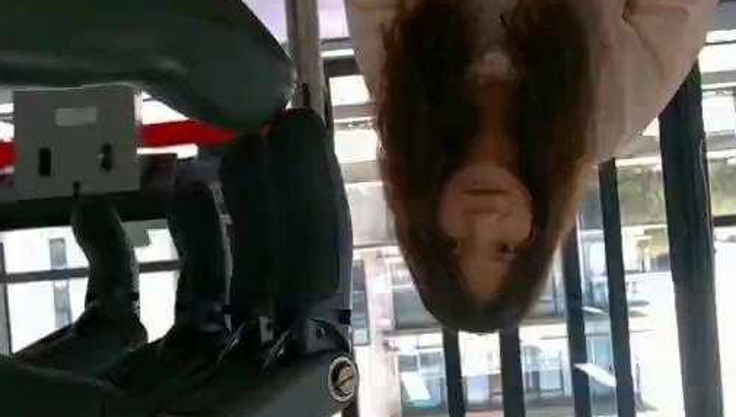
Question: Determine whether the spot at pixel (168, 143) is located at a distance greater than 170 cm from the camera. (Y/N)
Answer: N

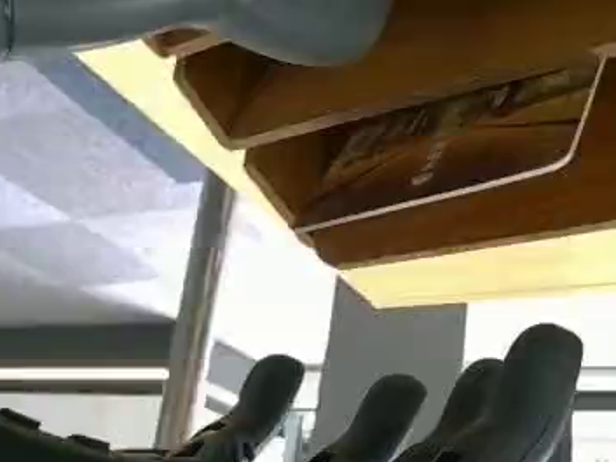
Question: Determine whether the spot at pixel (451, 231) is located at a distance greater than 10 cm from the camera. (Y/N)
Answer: Y

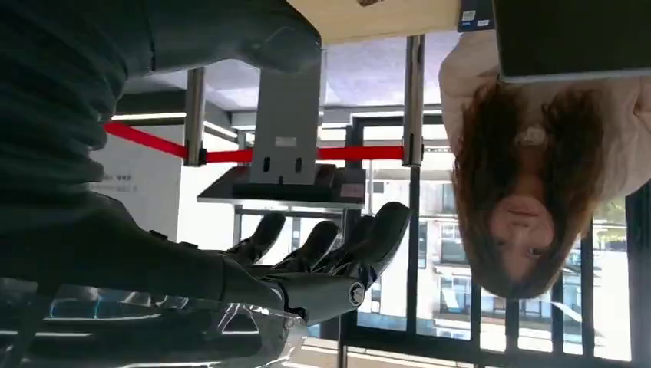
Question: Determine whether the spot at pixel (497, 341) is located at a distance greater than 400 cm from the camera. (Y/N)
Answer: N

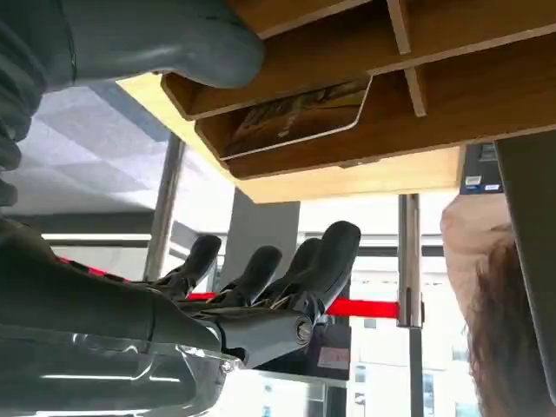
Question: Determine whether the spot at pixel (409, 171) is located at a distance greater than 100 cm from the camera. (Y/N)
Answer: N

